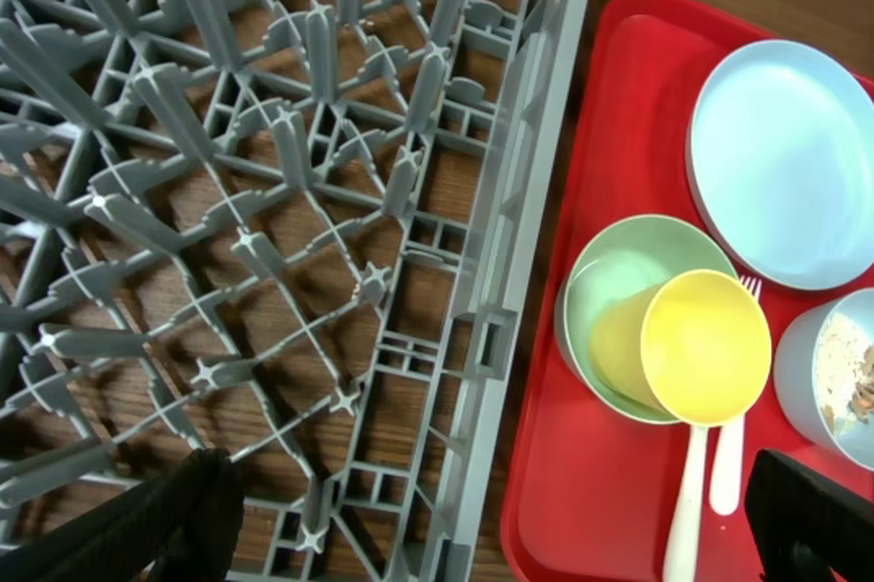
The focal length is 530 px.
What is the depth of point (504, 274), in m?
0.23
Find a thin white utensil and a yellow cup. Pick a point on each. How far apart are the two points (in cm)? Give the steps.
Thin white utensil: pixel (724, 491), depth ~ 34.5 cm
Yellow cup: pixel (680, 344), depth ~ 32.0 cm
Gap across the image ~ 10.6 cm
Depth gap = 34.5 - 32.0 = 2.5 cm
Distance = sqrt(gap across the image**2 + depth gap**2) = sqrt(10.6**2 + 2.5**2) = 10.9 cm
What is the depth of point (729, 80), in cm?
38.6
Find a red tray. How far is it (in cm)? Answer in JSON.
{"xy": [597, 462], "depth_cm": 33.2}
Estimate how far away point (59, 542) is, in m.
0.06
